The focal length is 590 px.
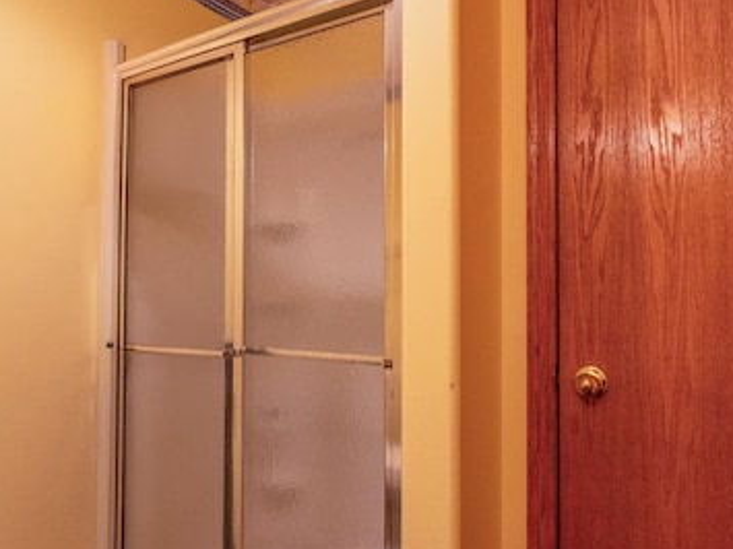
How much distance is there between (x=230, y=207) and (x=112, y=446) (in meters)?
0.93

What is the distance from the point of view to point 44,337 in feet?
5.76

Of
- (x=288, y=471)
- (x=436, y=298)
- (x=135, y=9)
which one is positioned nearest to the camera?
(x=436, y=298)

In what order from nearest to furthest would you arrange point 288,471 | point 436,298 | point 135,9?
1. point 436,298
2. point 288,471
3. point 135,9

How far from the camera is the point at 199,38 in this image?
1814mm

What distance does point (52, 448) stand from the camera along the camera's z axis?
1759 mm

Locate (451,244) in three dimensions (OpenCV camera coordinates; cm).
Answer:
(16, -6, 123)

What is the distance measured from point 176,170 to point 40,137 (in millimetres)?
449

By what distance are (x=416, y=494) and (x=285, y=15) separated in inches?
50.8

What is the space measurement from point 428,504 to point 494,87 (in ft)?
3.02

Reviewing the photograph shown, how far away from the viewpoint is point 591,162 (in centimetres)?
134

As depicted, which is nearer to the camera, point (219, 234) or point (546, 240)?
point (546, 240)

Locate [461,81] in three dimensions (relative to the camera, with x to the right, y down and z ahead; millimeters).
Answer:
(184, -400, 1283)

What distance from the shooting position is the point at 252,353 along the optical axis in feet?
5.58

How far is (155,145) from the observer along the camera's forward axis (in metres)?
1.95

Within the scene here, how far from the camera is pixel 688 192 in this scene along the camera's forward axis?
126cm

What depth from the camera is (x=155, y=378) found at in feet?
6.22

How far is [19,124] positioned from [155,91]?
0.47 metres

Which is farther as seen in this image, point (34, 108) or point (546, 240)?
point (34, 108)

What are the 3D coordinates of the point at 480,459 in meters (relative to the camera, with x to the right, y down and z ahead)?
(0.23, 0.40, 1.31)

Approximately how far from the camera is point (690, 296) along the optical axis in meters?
1.26

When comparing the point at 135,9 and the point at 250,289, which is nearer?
the point at 250,289

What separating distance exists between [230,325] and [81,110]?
93cm
